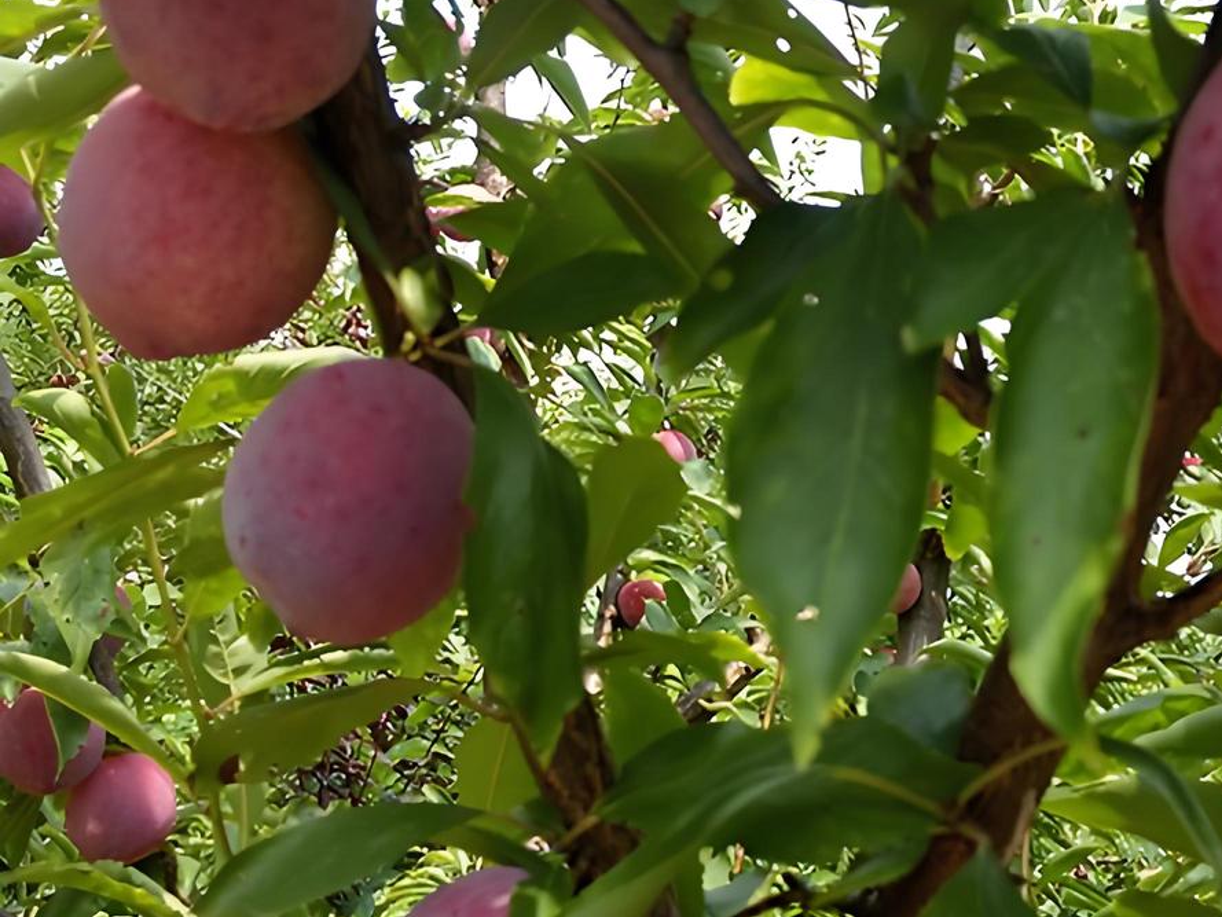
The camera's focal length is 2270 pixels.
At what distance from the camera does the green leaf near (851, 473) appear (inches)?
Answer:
Estimated at 11.2in.
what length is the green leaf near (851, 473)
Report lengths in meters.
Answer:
Roughly 0.069m at its longest.
